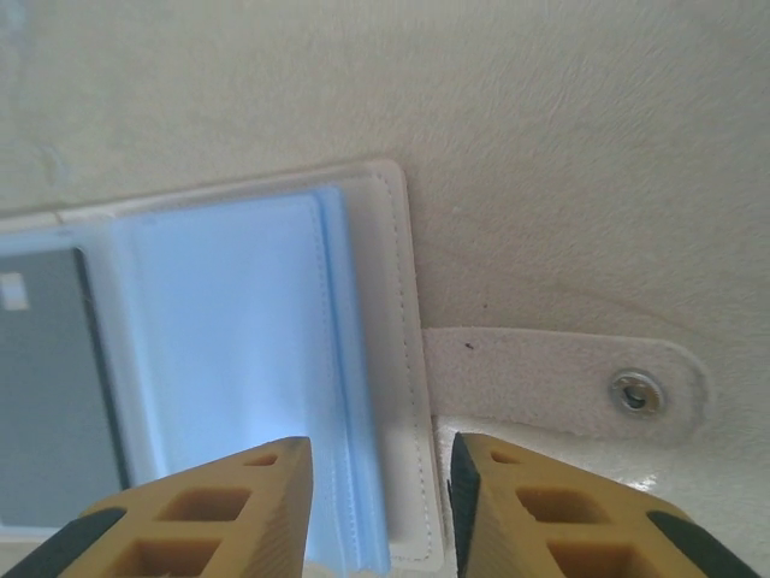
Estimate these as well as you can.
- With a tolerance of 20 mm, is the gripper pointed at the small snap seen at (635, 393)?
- no
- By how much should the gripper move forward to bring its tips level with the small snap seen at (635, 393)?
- 16 mm
